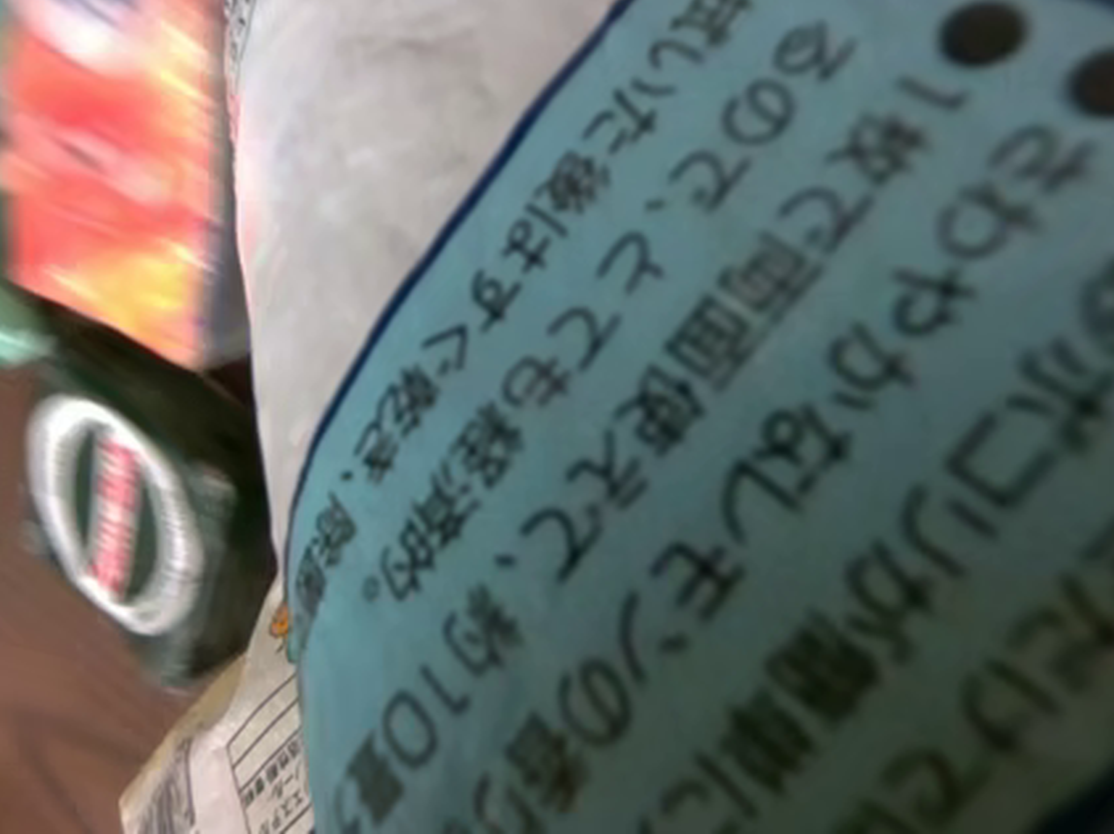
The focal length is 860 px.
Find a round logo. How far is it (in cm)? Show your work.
Location: (114, 513)
Edge pixels: (56, 396), (171, 627)
Span in the image = √((171 − 56)² + (627 − 396)²) = 258 px
Physical span ≈ 5.6 cm
Depth = focal length × physical span / span in the image = 860 × 5.6 / 258 = 18.7 cm
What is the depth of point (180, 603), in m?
0.18
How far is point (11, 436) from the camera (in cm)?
25.1
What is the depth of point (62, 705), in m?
0.28
